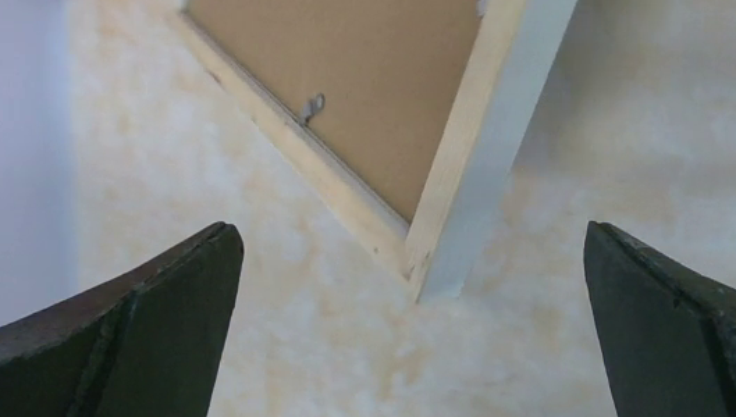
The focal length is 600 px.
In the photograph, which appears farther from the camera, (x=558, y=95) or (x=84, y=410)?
(x=558, y=95)

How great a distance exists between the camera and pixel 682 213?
229mm

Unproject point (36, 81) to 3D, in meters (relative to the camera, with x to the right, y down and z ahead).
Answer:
(-0.337, -0.131, 0.629)

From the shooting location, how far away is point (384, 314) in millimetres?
351

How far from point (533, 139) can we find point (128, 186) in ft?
1.33

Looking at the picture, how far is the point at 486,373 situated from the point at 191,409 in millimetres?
211

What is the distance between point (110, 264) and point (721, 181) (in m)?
0.54

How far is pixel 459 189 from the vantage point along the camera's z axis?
0.614 ft

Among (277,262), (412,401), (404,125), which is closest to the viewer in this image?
(404,125)

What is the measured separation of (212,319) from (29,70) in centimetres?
60.2

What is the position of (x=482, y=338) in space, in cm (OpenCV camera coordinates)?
(5.8, 6.5, 30.6)

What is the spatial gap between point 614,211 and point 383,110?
10.7cm

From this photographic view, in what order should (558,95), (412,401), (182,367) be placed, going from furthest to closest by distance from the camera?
(412,401) → (558,95) → (182,367)

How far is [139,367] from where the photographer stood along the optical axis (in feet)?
0.33

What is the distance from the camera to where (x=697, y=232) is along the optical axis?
226mm

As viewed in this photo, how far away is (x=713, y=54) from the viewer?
21.2cm

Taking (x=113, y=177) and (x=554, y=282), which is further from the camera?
(x=113, y=177)

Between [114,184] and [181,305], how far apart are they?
49.7cm

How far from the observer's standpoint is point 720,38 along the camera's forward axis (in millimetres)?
209

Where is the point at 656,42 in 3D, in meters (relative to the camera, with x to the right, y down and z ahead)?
(0.114, -0.066, 0.225)

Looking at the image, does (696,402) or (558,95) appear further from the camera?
(558,95)

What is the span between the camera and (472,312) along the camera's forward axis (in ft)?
1.01

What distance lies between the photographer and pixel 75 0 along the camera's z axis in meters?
0.58
